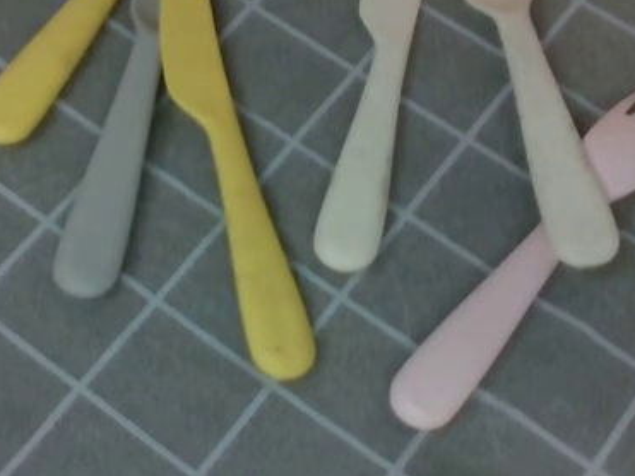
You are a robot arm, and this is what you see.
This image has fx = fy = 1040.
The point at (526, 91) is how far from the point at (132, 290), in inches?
6.1
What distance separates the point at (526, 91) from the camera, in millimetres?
375
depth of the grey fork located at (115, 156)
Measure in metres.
0.352
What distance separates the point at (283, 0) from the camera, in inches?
15.6
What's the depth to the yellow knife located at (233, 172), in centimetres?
35.1
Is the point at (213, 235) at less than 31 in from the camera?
yes
